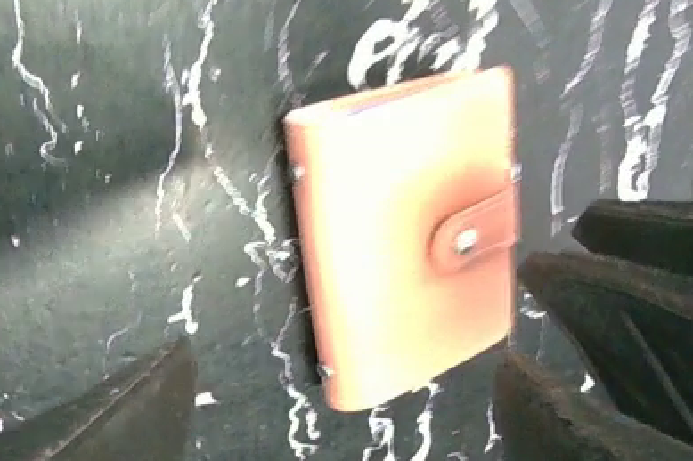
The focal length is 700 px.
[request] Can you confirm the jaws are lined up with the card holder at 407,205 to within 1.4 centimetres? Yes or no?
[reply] No
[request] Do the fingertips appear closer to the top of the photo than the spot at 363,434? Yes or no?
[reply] Yes
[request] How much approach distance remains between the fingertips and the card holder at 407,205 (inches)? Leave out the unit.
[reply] 3.1
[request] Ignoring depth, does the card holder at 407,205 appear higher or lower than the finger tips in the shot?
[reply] Higher
